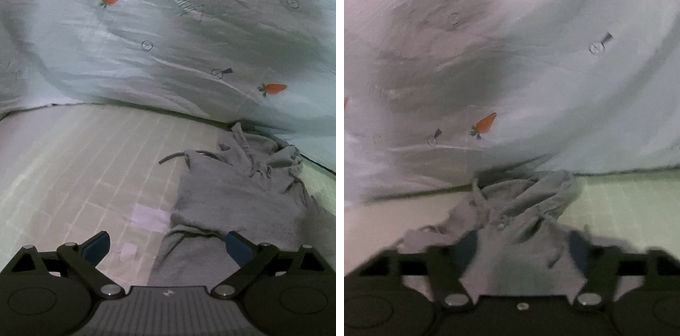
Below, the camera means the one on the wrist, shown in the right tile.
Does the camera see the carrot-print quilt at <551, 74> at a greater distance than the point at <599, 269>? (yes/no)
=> yes
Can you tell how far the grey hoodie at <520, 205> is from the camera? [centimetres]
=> about 43.6 centimetres
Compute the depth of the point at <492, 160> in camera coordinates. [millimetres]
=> about 502 millimetres
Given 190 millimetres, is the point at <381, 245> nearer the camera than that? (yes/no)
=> no
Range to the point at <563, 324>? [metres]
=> about 0.044 metres
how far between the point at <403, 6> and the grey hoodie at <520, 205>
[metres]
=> about 0.516 metres
